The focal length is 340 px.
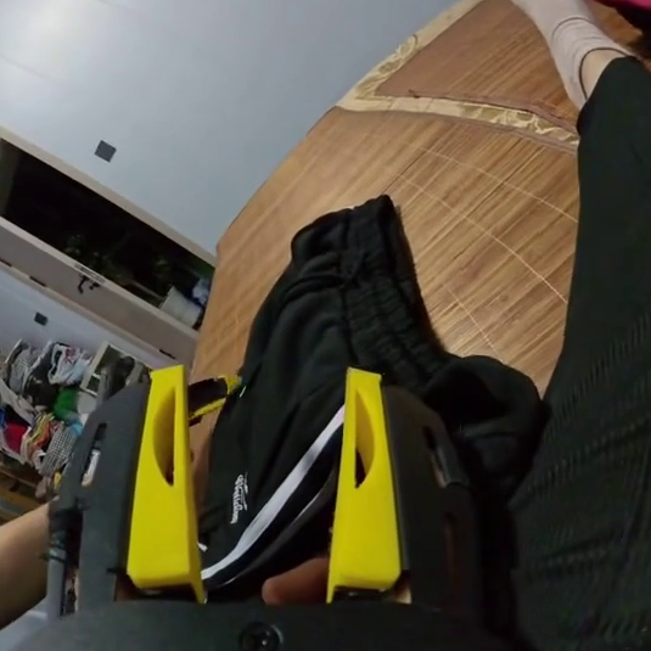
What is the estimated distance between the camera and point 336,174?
31.37 inches

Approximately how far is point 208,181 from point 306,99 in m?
0.74

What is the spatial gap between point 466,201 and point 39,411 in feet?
10.30

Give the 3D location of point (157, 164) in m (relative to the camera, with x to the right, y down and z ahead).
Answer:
(-0.956, -1.002, 1.772)

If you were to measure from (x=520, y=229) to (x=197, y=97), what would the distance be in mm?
1937

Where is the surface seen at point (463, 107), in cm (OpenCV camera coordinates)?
(24.7, -38.0, 51.2)

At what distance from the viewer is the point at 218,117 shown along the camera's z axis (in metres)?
1.67

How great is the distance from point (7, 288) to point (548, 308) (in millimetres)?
3257

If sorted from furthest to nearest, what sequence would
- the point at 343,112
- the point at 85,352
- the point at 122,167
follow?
the point at 85,352
the point at 122,167
the point at 343,112

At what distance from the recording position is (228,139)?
175.9 centimetres

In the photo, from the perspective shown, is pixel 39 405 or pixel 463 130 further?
pixel 39 405

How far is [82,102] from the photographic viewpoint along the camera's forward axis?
1.43 m

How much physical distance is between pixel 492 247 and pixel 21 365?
325.6 cm

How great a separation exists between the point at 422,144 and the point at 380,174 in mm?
98

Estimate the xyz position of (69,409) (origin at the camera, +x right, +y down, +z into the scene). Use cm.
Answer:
(-203.6, 61.3, 214.2)

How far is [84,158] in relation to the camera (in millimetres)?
1637

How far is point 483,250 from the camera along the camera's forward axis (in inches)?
12.87

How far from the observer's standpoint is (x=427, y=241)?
1.327ft

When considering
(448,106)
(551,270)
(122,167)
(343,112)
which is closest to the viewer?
(551,270)

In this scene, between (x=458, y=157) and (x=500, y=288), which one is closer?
(x=500, y=288)

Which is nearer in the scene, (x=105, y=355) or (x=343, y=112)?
(x=343, y=112)

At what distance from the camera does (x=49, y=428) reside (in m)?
1.99

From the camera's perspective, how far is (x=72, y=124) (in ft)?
4.89
